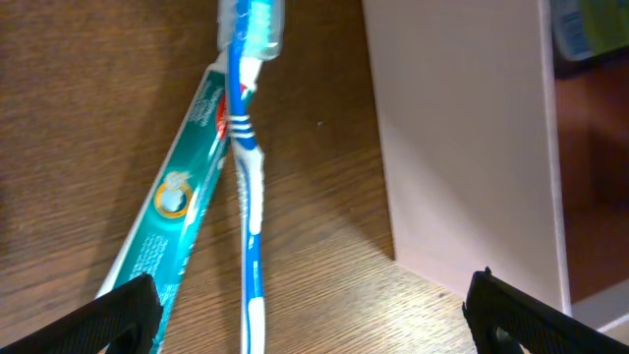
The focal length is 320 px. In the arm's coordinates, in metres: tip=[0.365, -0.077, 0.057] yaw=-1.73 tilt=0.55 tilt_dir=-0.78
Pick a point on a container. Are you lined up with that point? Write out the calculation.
Container: pixel (462, 138)
Spot straight below the gripper: (266, 242)
Offset right in the picture ≈ 0.068 m
Offset up in the picture ≈ 0.049 m
Picture right, in the arm's axes = (cos(yaw), sin(yaw)) = (cos(-1.73), sin(-1.73)) = (-0.159, -0.987)
Picture up, in the arm's axes = (-sin(yaw), cos(yaw)) = (0.987, -0.159)
Move = offset right × picture right + offset up × picture up = 0.068 × (-0.159, -0.987) + 0.049 × (0.987, -0.159) = (0.038, -0.075) m
Target = tip + move = (0.365, -0.077) + (0.038, -0.075) = (0.403, -0.152) m
Distance to move = √(0.038² + (-0.075)²) = 0.084 m
Lined up (within 0.02 m)? 0.084 ≥ 0.02, so no
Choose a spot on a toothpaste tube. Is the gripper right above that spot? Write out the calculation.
Toothpaste tube: pixel (178, 216)
Spot straight below the gripper: (266, 242)
Offset right in the picture ≈ -0.039 m
Offset up in the picture ≈ 0.017 m
Picture right, in the arm's axes = (cos(yaw), sin(yaw)) = (cos(-1.73), sin(-1.73)) = (-0.159, -0.987)
Picture up, in the arm's axes = (-sin(yaw), cos(yaw)) = (0.987, -0.159)
Move = offset right × picture right + offset up × picture up = -0.039 × (-0.159, -0.987) + 0.017 × (0.987, -0.159) = (0.023, 0.036) m
Target = tip + move = (0.365, -0.077) + (0.023, 0.036) = (0.388, -0.041) m
Distance to move = √(0.023² + 0.036²) = 0.043 m
Lined up (within 0.02 m)? 0.043 ≥ 0.02, so no
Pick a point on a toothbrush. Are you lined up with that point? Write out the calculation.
Toothbrush: pixel (251, 197)
Spot straight below the gripper: (266, 242)
Offset right in the picture ≈ -0.011 m
Offset up in the picture ≈ 0.025 m
Picture right, in the arm's axes = (cos(yaw), sin(yaw)) = (cos(-1.73), sin(-1.73)) = (-0.159, -0.987)
Picture up, in the arm's axes = (-sin(yaw), cos(yaw)) = (0.987, -0.159)
Move = offset right × picture right + offset up × picture up = -0.011 × (-0.159, -0.987) + 0.025 × (0.987, -0.159) = (0.026, 0.007) m
Target = tip + move = (0.365, -0.077) + (0.026, 0.007) = (0.391, -0.070) m
Distance to move = √(0.026² + 0.007²) = 0.027 m
Lined up (within 0.02 m)? 0.027 ≥ 0.02, so no
